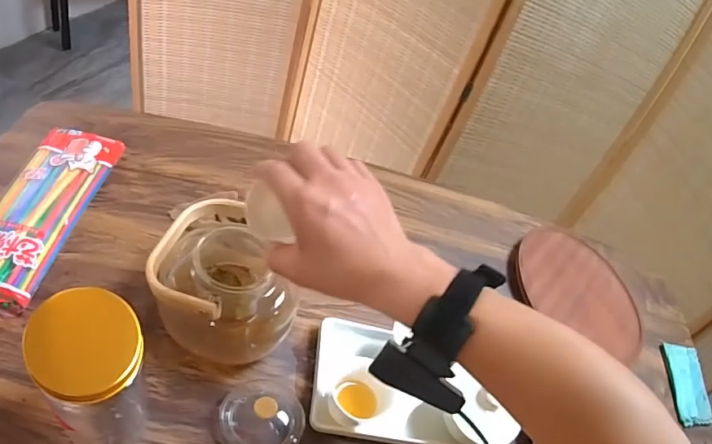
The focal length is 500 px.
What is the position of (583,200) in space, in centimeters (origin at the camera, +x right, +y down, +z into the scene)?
(65.7, -8.8, 133.6)

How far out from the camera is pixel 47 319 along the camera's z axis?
0.931 ft

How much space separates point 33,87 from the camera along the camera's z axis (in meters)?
1.661

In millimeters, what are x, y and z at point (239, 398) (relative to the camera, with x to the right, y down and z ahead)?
(-109, 168, 448)

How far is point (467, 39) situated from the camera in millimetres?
991

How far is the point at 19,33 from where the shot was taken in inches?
68.44

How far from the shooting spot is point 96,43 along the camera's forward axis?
2040 millimetres

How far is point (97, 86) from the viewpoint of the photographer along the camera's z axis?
189.9 centimetres

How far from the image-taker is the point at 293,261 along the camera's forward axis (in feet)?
1.228

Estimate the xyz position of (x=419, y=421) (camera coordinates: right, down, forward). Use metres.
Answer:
(0.070, 0.196, 0.474)

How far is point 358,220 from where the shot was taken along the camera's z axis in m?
0.351

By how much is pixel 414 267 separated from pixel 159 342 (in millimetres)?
289

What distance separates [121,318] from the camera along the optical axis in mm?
305

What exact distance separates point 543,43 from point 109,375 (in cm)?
100.6
